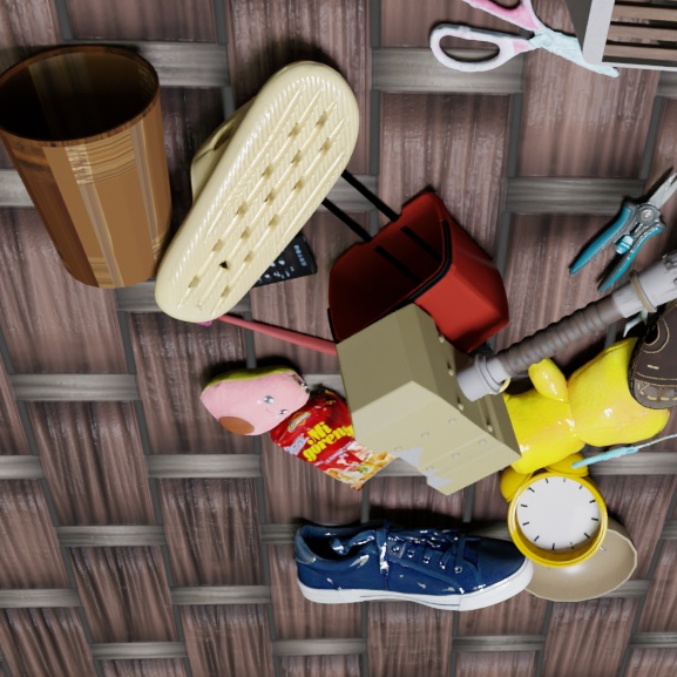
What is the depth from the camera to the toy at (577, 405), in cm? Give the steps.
Edge pixels: (511, 464), (668, 419)
Real size across the view ≈ 17.5 cm
Size in the image = √((668 − 511)² + (464 − 419)²) = 163 px
Focal length ≈ 1080 px
Depth = focal length × real size ÷ size in the image = 1080 × 17.5 ÷ 163 = 116.0 cm
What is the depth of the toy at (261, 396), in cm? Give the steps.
Edge pixels: (201, 403), (309, 392)
Real size across the view ≈ 11.4 cm
Size in the image = √((309 − 201)² + (403 − 392)²) = 109 px
Depth = focal length × real size ÷ size in the image = 1080 × 11.4 ÷ 109 = 113.0 cm
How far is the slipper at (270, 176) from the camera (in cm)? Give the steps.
Edge pixels: (344, 77), (158, 304)
Real size across the view ≈ 25.6 cm
Size in the image = √((344 − 158)² + (304 − 77)²) = 293 px
Depth = focal length × real size ÷ size in the image = 1080 × 25.6 ÷ 293 = 94.4 cm
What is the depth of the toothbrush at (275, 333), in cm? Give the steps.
Edge pixels: (219, 317), (336, 349)
Real size across the view ≈ 12.4 cm
Size in the image = √((336 − 219)² + (349 − 317)²) = 121 px
Depth = focal length × real size ÷ size in the image = 1080 × 12.4 ÷ 121 = 110.7 cm
